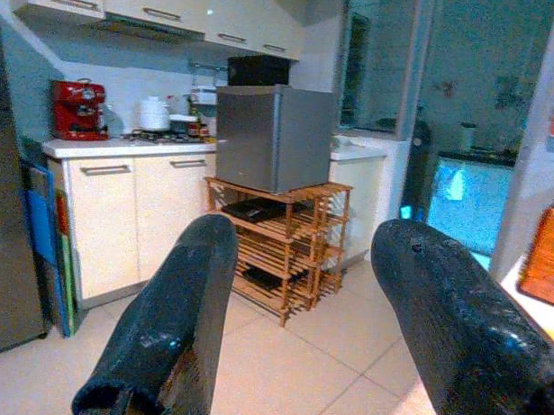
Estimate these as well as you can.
What's the length of the vector from the point at (410, 245) to the grey mini fridge at (273, 136)? Give it in meters.
=> 1.28
Report the depth value at the point at (197, 327). Give it in meters.
=> 0.06
Give me the depth of the point at (410, 245). Give it in meters.
=> 0.08
